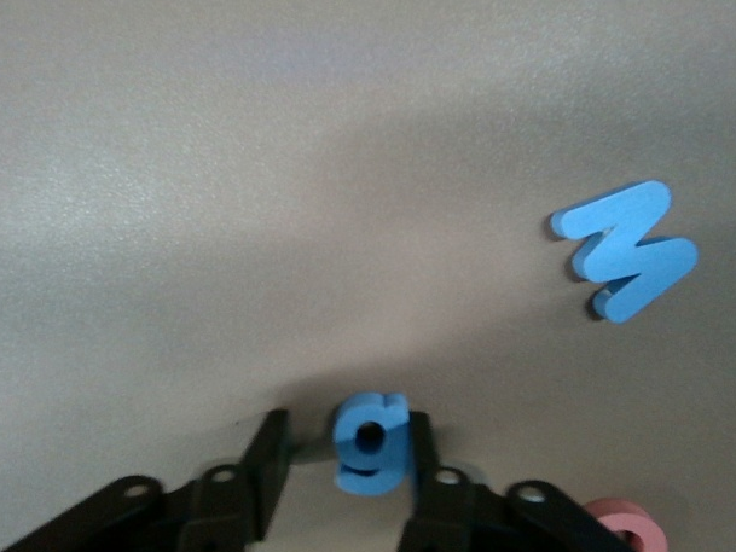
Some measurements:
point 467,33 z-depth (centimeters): 13.0
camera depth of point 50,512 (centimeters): 16.6
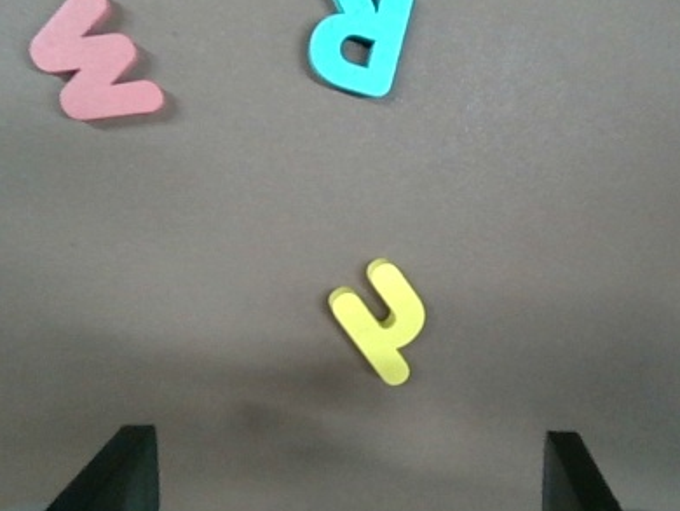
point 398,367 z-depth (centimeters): 20.6
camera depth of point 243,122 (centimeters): 19.4
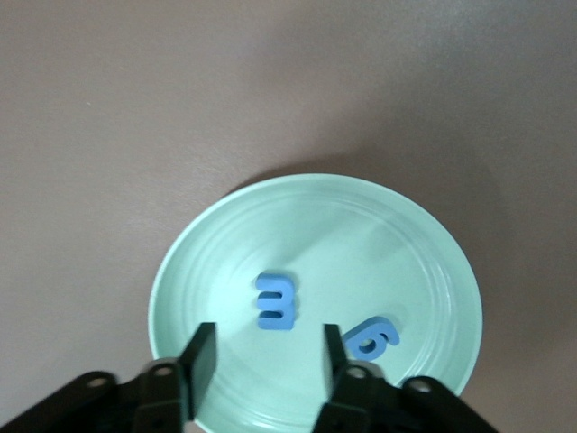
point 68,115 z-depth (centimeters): 20.8
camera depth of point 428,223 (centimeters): 19.2
